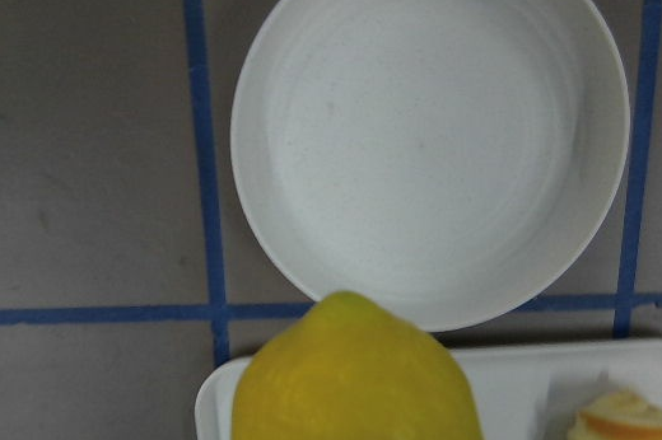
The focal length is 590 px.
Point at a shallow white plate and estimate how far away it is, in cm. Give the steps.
Position in the image: (428, 132)
Edge pixels: (232, 147), (625, 147)
Size in the image = 625 - 232 = 393 px
True size ≈ 19.7 cm
Depth = focal length × true size / size in the image = 590 × 19.7 / 393 = 29.6 cm
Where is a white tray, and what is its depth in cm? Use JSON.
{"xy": [530, 389], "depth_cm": 35.6}
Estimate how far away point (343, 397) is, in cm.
12.5
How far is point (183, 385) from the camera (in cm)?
35.6
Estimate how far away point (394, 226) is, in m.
0.33
